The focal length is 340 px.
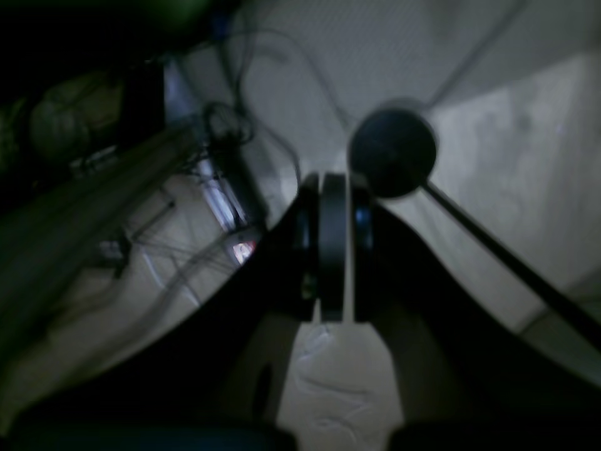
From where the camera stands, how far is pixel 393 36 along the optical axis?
25.4cm

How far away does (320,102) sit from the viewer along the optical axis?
0.905 ft

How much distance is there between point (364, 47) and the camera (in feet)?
0.847

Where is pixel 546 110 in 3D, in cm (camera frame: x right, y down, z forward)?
(20.4, -9.6, 26.3)

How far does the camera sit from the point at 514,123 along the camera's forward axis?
0.267 m

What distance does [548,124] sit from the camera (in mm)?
267

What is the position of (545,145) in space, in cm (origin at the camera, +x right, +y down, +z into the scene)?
(21.2, -7.0, 27.4)

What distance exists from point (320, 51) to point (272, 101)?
53mm

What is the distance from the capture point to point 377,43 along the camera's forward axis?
25.6 cm

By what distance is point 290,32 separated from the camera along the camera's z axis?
0.836 ft

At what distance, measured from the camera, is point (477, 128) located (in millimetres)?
270

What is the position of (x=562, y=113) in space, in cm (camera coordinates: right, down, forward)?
(22.0, -9.5, 26.3)

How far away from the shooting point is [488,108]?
0.263 meters
